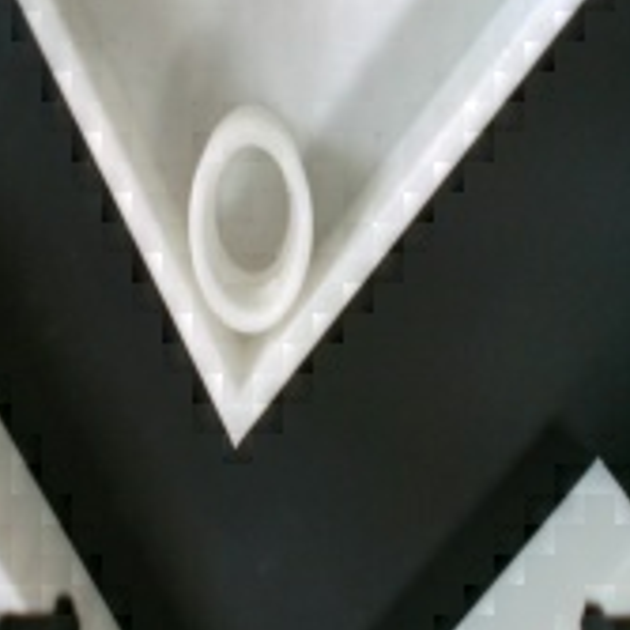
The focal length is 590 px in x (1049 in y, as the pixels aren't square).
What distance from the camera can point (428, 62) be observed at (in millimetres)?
177

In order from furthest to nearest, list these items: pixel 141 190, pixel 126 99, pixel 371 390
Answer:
1. pixel 371 390
2. pixel 126 99
3. pixel 141 190

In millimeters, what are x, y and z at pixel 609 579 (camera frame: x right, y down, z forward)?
(87, 44, 181)

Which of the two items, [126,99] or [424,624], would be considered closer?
[126,99]

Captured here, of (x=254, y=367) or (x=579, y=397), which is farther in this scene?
(x=579, y=397)

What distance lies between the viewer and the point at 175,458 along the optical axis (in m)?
0.192

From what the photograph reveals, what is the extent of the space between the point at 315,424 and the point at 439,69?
73mm

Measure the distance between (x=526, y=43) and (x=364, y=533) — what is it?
10.1 cm

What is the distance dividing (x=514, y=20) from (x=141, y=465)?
134mm

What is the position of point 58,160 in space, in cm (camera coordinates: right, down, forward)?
(-7.6, -2.6, 17.5)

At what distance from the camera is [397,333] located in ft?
0.630

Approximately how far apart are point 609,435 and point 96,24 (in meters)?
0.178

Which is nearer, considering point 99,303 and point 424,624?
point 99,303

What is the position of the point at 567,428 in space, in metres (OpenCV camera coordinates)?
(0.084, 0.021, 0.202)

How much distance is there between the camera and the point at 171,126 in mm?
174

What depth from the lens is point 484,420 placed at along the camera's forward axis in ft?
0.653

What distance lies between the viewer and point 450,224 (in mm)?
188

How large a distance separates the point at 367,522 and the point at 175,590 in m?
0.067

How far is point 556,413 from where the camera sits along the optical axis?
201mm

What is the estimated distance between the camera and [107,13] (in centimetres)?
16.8

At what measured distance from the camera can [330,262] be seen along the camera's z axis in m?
0.164

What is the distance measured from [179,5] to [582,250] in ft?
0.430

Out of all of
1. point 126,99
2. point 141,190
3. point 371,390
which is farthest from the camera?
point 371,390
